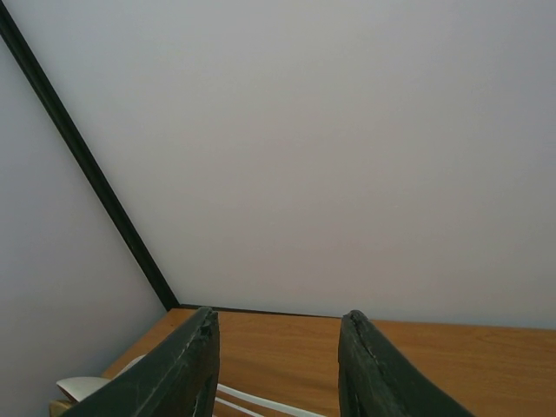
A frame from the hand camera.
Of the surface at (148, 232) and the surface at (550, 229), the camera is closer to the surface at (550, 229).
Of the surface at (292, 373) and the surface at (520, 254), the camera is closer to the surface at (520, 254).
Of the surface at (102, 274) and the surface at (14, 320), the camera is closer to the surface at (14, 320).
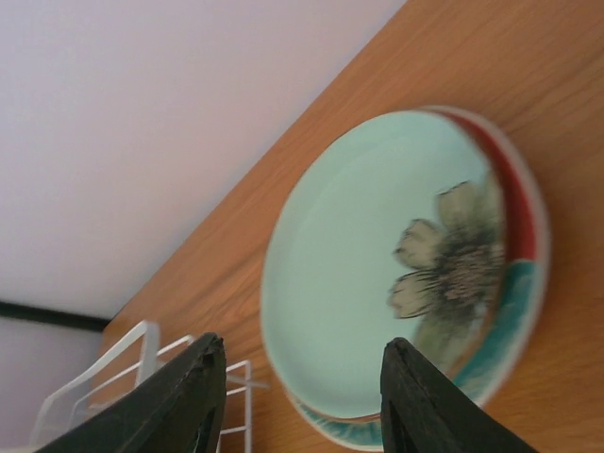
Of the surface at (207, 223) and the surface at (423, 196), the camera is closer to the surface at (423, 196).
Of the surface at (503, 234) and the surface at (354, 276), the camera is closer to the surface at (503, 234).
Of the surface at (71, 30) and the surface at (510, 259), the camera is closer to the surface at (510, 259).
